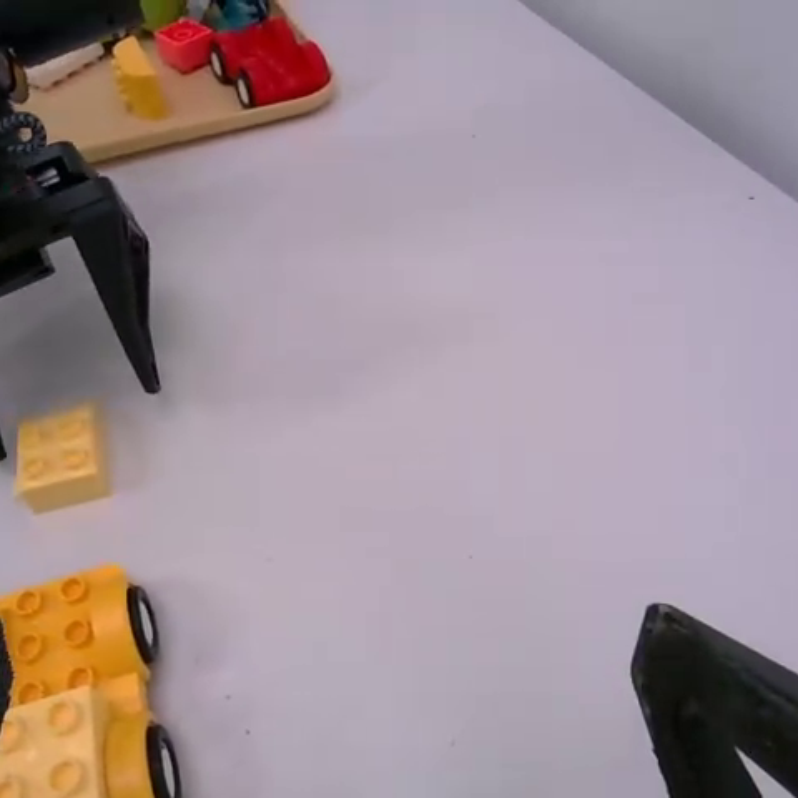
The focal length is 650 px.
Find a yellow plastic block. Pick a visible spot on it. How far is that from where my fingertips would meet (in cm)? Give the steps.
Where the fingertips would meet: pixel (319, 645), depth ≈ 9.5 cm
Yellow plastic block: pixel (64, 472), depth ≈ 26.3 cm
Forward = object depth − fingertip depth = 26.3 − 9.5 = 16.8 cm
Right of the fingertips ≈ -10.2 cm
Down from the fingertips ≈ -0.8 cm
Distance = √(forward² + right² + down²) = √(16.8² + (-10.2)² + (-0.8)²) = 19.7 cm
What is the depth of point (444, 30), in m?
0.522
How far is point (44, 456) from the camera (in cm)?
26.7
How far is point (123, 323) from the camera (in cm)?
26.6
